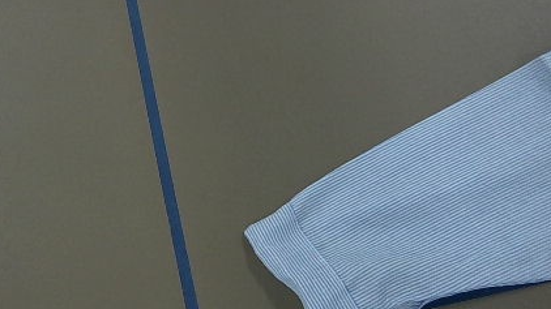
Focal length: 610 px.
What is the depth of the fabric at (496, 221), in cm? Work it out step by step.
True size ≈ 14.9 cm
Opposite edges: (437, 113), (529, 282)
Size in the image = √((529 - 437)² + (282 - 113)²) = 192 px
Distance from the camera = focal length · true size / size in the image = 610 · 14.9 / 192 = 47.3 cm
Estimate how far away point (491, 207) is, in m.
0.481
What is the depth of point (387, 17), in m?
0.531
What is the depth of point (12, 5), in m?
0.573
